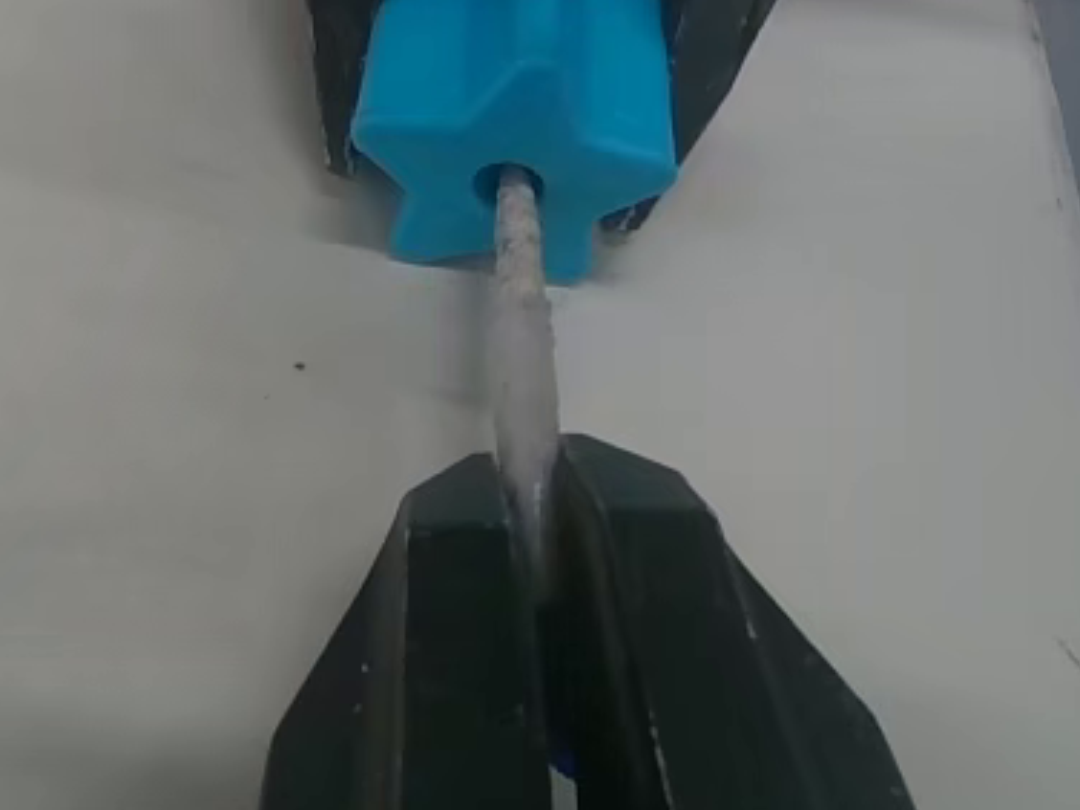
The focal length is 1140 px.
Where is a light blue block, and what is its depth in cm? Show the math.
Position in the image: (509, 58)
Endpoints: (363, 84), (667, 84)
Span in the image = 667 − 363 = 304 px
True span ≈ 3.2 cm
Distance from the camera = focal length × true span / span in the image = 1140 × 3.2 / 304 = 12.0 cm
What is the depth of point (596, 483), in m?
0.080
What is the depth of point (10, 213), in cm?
12.6
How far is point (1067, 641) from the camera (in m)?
0.117
